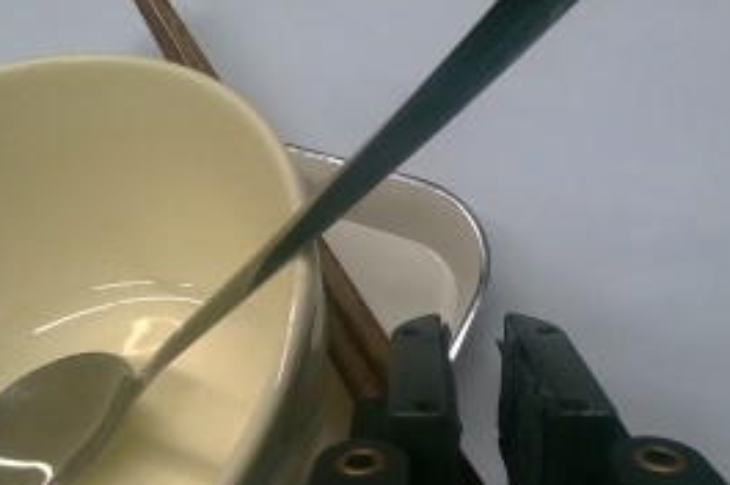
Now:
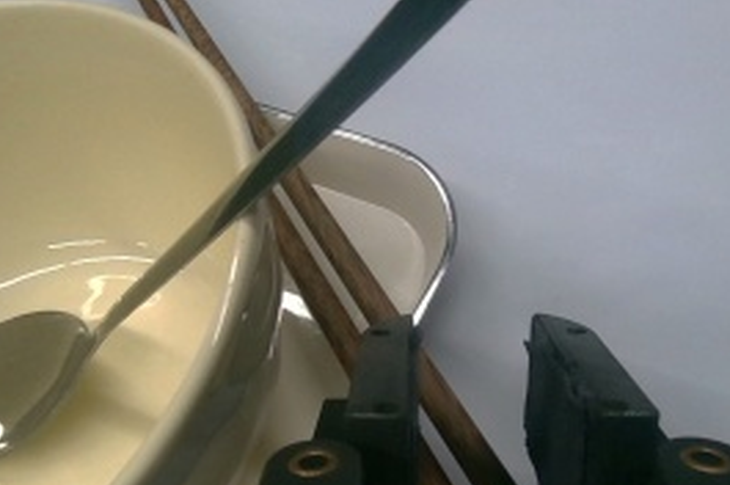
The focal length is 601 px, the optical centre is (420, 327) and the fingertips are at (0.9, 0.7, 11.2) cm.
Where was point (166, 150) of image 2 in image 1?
[211, 193]
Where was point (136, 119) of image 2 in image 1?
[182, 165]
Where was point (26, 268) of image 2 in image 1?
[69, 310]
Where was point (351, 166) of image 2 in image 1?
[377, 200]
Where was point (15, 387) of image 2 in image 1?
[62, 429]
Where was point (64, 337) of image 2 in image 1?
[111, 378]
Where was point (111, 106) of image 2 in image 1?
[158, 152]
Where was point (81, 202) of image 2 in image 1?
[125, 245]
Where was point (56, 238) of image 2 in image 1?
[100, 280]
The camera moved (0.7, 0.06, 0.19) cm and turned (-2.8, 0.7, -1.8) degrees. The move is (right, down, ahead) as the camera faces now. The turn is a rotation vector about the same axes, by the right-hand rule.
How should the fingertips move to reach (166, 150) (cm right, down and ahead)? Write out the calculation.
Same point in image 1: (211, 193)
Lens distortion: small
With the camera's turn undone = (211, 193) rotated by (2.8, -0.7, 1.8) degrees = (205, 154)
Disparity in x = 205 - 166 = 39 px
Pixels from centre = 205 - 420 = -215 px
Depth = (focal length * move right - pixels from centre * move ahead) / disparity = (601 * 0.7 - (-215) * 0.19) / 39 = (420.7 - (-40.85)) / 39 = 461.55 / 39 = 11.8 cm
Right of the camera = (x - centre x) * depth / focal length = (166 - 420) * 11.8 / 601 = -5.0 cm
Down from the camera = (y - centre y) * depth / focal length = (150 - 327) * 11.8 / 601 = -3.5 cm
From the fingertips = (right, down, depth) - fingertips = (-5.0, -3.5, 11.8) - (0.9, 0.7, 11.2) = (-5.9, -4.2, 0.6) cm
Would the fingertips close on that exact spot? no
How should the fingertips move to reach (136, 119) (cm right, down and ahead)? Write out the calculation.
Same point in image 1: (182, 165)
Lens distortion: small
With the camera's turn undone = (182, 165) rotated by (2.8, -0.7, 1.8) degrees = (176, 124)
Disparity in x = 176 - 136 = 40 px
Pixels from centre = 176 - 420 = -244 px
Depth = (focal length * move right - pixels from centre * move ahead) / disparity = (601 * 0.7 - (-244) * 0.19) / 40 = (420.7 - (-46.36)) / 40 = 467.06 / 40 = 11.7 cm
Right of the camera = (x - centre x) * depth / focal length = (136 - 420) * 11.7 / 601 = -5.5 cm
Down from the camera = (y - centre y) * depth / focal length = (119 - 327) * 11.7 / 601 = -4.0 cm
From the fingertips = (right, down, depth) - fingertips = (-5.5, -4.0, 11.7) - (0.9, 0.7, 11.2) = (-6.4, -4.7, 0.5) cm
Would the fingertips close on that exact spot? no
